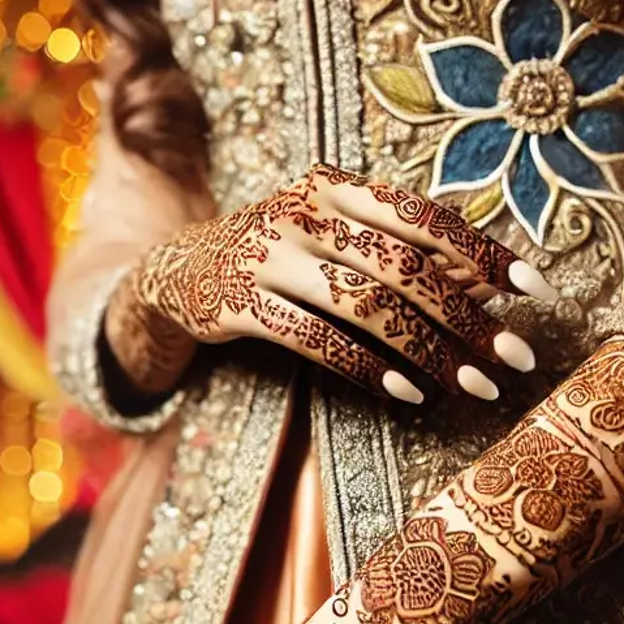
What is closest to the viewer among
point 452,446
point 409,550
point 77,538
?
point 409,550

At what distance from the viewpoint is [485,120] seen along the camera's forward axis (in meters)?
0.81

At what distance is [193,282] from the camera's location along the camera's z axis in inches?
30.4

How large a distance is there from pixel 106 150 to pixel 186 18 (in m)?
0.16

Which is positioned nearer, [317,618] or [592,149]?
[317,618]

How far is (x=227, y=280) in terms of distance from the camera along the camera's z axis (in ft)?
2.43

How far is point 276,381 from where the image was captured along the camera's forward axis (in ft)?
2.70

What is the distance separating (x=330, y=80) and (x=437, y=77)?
0.06 m

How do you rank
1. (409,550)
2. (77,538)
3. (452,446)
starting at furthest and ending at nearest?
(77,538) → (452,446) → (409,550)

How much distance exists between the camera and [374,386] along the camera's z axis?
2.32 ft

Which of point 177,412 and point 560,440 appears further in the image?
point 177,412

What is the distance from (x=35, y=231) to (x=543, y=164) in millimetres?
5464

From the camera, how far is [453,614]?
2.03 feet

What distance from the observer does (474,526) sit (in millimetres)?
632

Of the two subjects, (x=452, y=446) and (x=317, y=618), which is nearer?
(x=317, y=618)

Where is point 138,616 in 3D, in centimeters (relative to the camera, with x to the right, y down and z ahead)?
(-10, 17, 86)

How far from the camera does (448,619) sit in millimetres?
619

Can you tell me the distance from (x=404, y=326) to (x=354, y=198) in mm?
65

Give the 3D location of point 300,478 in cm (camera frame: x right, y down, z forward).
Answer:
(-1, 9, 80)

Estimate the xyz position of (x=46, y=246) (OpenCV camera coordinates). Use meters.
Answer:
(-1.04, -0.25, 6.14)

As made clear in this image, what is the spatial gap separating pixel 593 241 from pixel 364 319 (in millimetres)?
170

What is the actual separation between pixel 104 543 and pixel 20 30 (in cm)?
582

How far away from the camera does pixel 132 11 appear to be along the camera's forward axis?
3.31 ft
